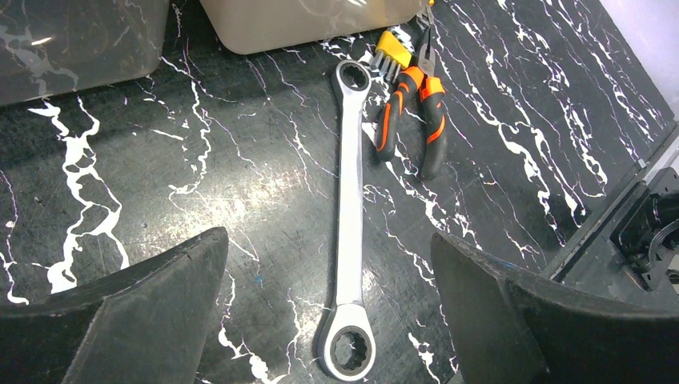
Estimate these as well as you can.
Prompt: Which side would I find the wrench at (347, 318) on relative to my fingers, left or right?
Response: right

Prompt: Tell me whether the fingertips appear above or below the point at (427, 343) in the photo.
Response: above

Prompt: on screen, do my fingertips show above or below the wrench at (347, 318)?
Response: above

